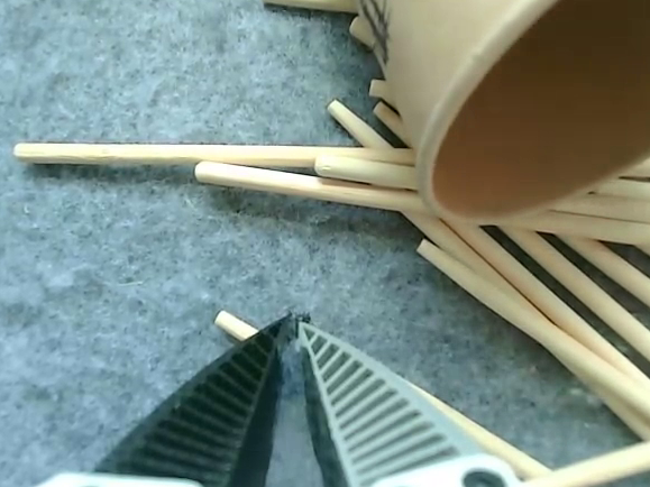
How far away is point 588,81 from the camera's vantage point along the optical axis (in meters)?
0.120

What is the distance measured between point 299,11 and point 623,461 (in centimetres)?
14.2

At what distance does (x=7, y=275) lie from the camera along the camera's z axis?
14.4 cm

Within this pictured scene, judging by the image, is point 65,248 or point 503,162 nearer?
point 503,162

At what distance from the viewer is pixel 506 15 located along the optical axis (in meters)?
0.066

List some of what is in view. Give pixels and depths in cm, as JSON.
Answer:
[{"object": "chopstick", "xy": [232, 324], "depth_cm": 13.4}]

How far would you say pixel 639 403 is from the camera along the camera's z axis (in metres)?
0.121

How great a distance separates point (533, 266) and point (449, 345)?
0.100 feet

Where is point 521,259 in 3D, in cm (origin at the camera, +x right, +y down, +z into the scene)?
(5.2, 0.4, 13.5)

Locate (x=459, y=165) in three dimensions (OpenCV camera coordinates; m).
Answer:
(0.030, -0.018, 0.115)

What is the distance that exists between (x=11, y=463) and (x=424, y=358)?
0.116 m

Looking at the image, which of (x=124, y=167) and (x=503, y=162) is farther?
(x=124, y=167)

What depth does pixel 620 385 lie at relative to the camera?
12.2 centimetres

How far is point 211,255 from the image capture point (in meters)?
0.141

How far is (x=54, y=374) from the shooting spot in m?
0.140

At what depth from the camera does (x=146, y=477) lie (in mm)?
79

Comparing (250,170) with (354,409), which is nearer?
(354,409)

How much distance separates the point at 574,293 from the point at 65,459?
142 millimetres
